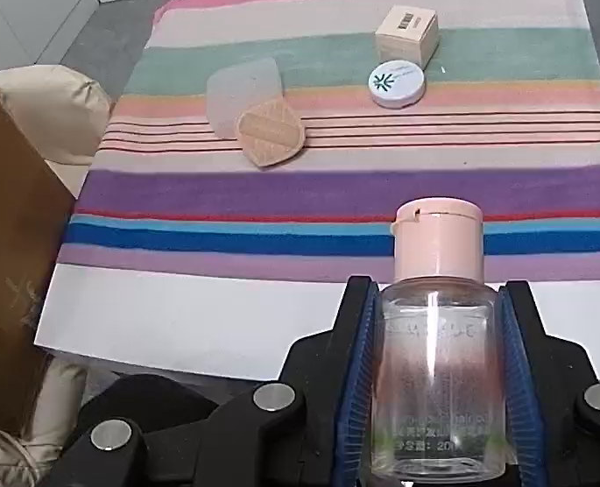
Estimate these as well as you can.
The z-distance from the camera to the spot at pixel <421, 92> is 20.5 inches.
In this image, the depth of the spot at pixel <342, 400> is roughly 3.4 inches.
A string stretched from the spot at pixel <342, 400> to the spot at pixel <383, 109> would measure 18.7 inches.
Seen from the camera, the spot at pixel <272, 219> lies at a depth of 19.6 inches.
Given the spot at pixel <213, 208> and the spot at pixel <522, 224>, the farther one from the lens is the spot at pixel <213, 208>.
